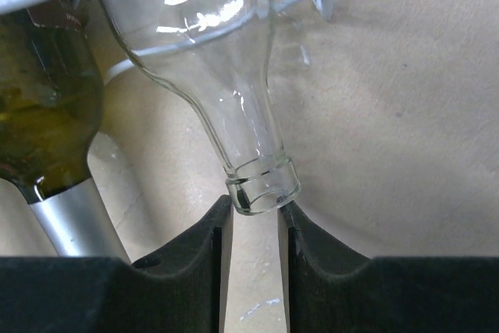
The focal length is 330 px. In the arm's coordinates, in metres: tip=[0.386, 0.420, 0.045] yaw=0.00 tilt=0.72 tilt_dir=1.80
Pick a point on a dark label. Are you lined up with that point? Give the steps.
Dark label: at (51, 13)
Spot straight below the gripper: (255, 201)
Gap right in the image ≈ -0.076 m
Gap up in the image ≈ 0.080 m
Image right, in the arm's axes = (cos(yaw), sin(yaw)) = (cos(0.00), sin(0.00)) = (1.000, 0.000)
Image up, in the arm's axes = (-sin(yaw), cos(yaw)) = (0.000, 1.000)
Move = gap right · image right + gap up · image up = -0.076 · (1.000, 0.000) + 0.080 · (0.000, 1.000) = (-0.076, 0.080) m
New position = tip + move = (0.386, 0.420) + (-0.076, 0.080) = (0.310, 0.500) m
Distance to move = √((-0.076)² + 0.080²) = 0.110 m
Lined up (within 0.02 m)? 0.110 ≥ 0.02, so no
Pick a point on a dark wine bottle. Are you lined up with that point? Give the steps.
Dark wine bottle: at (21, 86)
Spot straight below the gripper: (255, 201)
Gap right in the image ≈ -0.085 m
Gap up in the image ≈ 0.052 m
Image right, in the arm's axes = (cos(yaw), sin(yaw)) = (cos(0.00), sin(0.00)) = (1.000, 0.000)
Image up, in the arm's axes = (-sin(yaw), cos(yaw)) = (0.000, 1.000)
Move = gap right · image right + gap up · image up = -0.085 · (1.000, 0.000) + 0.052 · (0.000, 1.000) = (-0.085, 0.052) m
New position = tip + move = (0.386, 0.420) + (-0.085, 0.052) = (0.301, 0.472) m
Distance to move = √((-0.085)² + 0.052²) = 0.100 m
Lined up (within 0.02 m)? 0.100 ≥ 0.02, so no
